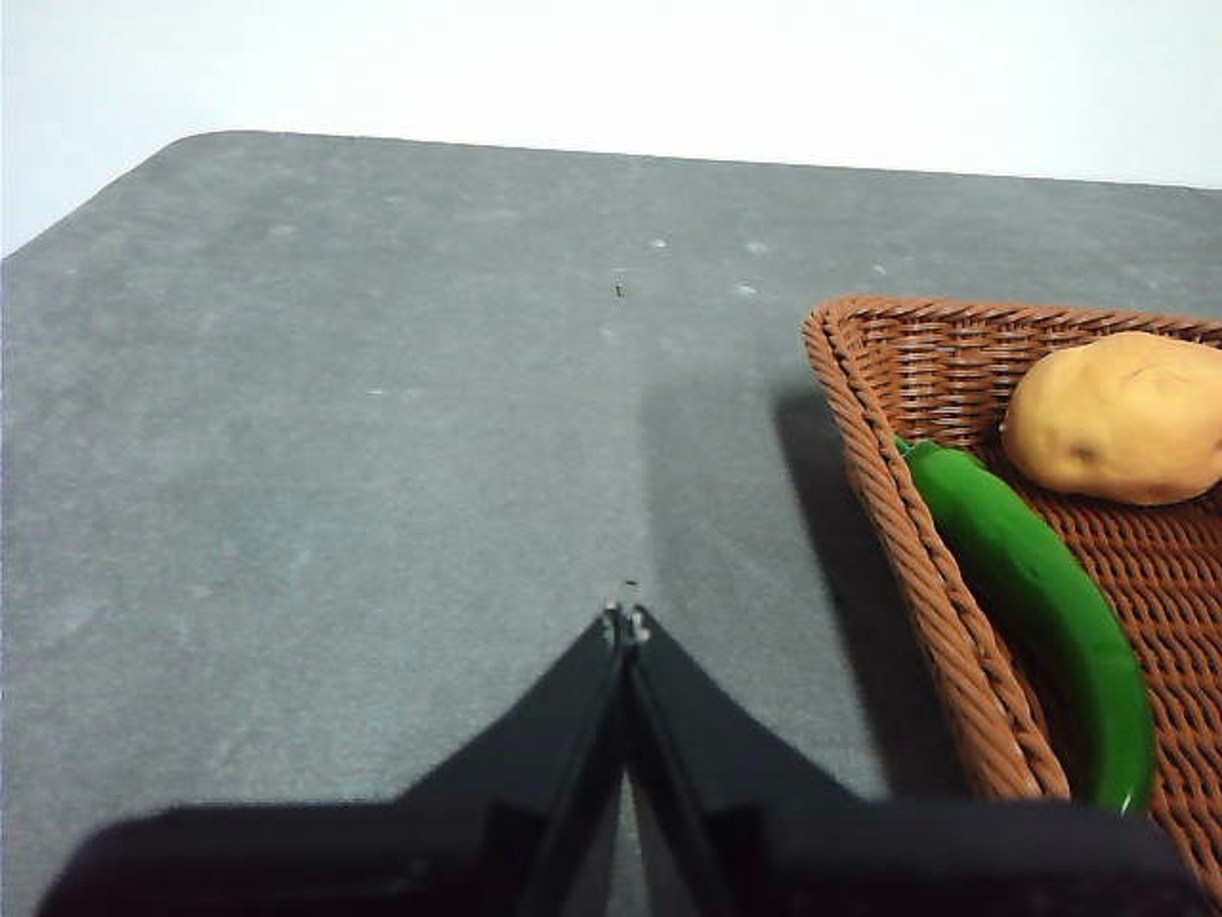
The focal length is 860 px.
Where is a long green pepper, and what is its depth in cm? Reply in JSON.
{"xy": [1041, 595], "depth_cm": 25.7}
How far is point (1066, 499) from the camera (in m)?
0.339
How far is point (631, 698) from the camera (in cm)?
11.1
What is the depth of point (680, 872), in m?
0.087
